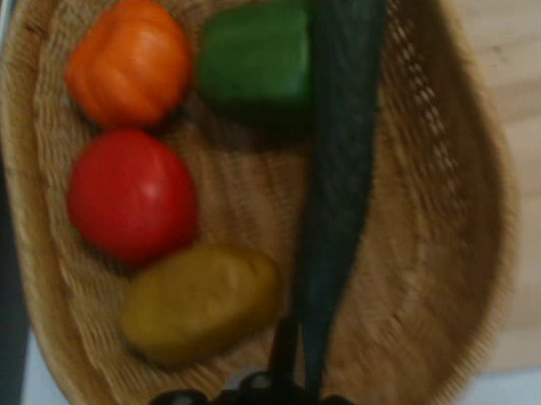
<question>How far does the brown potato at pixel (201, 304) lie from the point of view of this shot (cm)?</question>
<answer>33 centimetres</answer>
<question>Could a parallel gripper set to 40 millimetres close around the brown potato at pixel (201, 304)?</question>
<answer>no</answer>
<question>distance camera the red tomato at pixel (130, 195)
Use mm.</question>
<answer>330 millimetres</answer>
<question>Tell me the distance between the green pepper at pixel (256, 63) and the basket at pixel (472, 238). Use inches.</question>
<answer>6 inches</answer>
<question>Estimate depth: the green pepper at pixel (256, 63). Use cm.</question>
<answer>33 centimetres</answer>
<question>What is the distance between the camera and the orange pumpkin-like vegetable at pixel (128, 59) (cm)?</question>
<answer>35 centimetres</answer>
